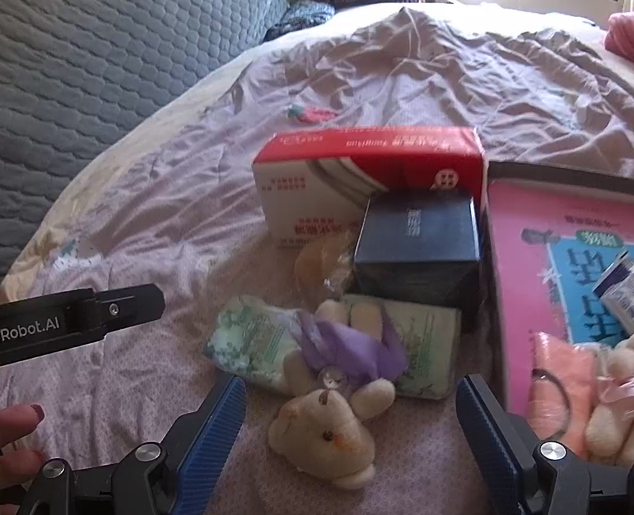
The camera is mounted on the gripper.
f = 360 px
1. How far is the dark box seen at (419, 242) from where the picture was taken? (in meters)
0.204 meters.
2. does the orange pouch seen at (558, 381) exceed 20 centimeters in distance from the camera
No.
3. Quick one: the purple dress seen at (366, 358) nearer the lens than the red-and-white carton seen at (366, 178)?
Yes.
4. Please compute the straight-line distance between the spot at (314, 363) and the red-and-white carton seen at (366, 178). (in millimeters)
137 millimeters.
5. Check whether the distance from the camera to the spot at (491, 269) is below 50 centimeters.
Yes.
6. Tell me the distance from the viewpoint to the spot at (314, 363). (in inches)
7.4 inches.
